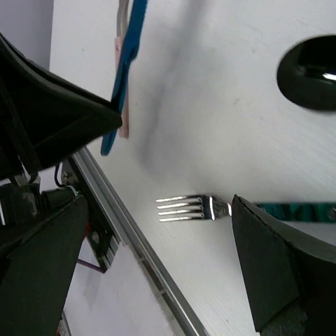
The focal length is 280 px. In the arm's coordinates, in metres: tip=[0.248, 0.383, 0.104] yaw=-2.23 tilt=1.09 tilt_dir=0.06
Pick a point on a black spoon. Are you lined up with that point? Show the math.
Black spoon: pixel (335, 74)
Going straight down, the gripper lands at: (256, 183)
Error right in the picture ≈ 0.056 m
Error up in the picture ≈ 0.068 m
Picture right, in the arm's axes = (cos(yaw), sin(yaw)) = (cos(-2.23), sin(-2.23)) = (-0.612, -0.790)
Picture up, in the arm's axes = (-sin(yaw), cos(yaw)) = (0.790, -0.612)
Move = error right × picture right + error up × picture up = 0.056 × (-0.612, -0.790) + 0.068 × (0.790, -0.612) = (0.019, -0.086) m
New position = tip + move = (0.248, 0.383) + (0.019, -0.086) = (0.267, 0.297) m
Distance to move = √(0.019² + (-0.086)²) = 0.088 m
Lined up (within 0.02 m)? 0.088 ≥ 0.02, so no
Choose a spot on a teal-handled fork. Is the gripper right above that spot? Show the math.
Teal-handled fork: pixel (187, 208)
Going straight down, the gripper lands at: (256, 183)
Error right in the picture ≈ -0.074 m
Error up in the picture ≈ -0.037 m
Picture right, in the arm's axes = (cos(yaw), sin(yaw)) = (cos(-2.23), sin(-2.23)) = (-0.612, -0.790)
Picture up, in the arm's axes = (-sin(yaw), cos(yaw)) = (0.790, -0.612)
Move = error right × picture right + error up × picture up = -0.074 × (-0.612, -0.790) + (-0.037) × (0.790, -0.612) = (0.016, 0.081) m
New position = tip + move = (0.248, 0.383) + (0.016, 0.081) = (0.264, 0.464) m
Distance to move = √(0.016² + 0.081²) = 0.083 m
Lined up (within 0.02 m)? 0.083 ≥ 0.02, so no
